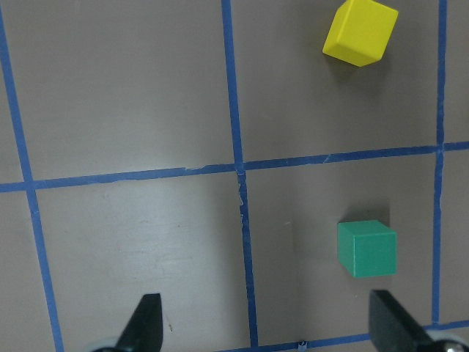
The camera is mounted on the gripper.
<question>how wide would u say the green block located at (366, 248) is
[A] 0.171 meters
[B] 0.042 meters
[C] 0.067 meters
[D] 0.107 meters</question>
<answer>C</answer>
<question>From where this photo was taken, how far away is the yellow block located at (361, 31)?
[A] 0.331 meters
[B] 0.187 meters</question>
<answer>A</answer>
